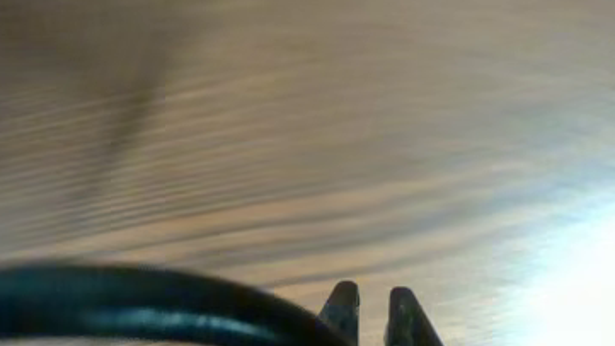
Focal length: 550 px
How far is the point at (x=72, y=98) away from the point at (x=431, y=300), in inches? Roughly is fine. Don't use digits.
five inches
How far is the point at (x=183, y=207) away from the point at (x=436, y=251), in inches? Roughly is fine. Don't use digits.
three inches
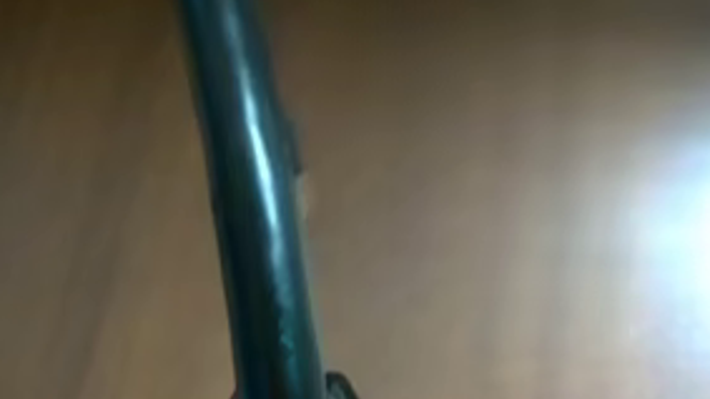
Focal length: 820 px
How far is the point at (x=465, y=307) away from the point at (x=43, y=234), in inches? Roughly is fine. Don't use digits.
ten inches
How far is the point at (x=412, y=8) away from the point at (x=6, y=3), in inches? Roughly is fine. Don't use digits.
ten inches
